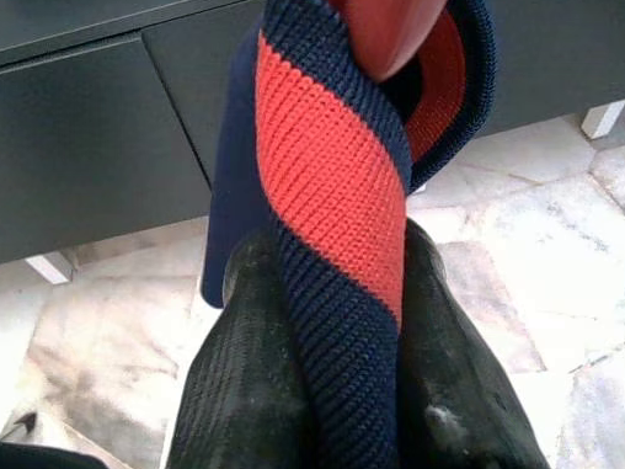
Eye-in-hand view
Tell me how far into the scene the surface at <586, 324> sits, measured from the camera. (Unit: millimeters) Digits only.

816

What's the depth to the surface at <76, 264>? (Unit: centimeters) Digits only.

98.8

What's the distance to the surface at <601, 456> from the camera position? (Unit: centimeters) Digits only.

71.6

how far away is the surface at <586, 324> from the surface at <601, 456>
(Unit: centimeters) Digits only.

19.7

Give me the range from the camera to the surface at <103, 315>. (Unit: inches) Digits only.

36.3

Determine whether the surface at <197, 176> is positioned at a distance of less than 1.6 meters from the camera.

yes

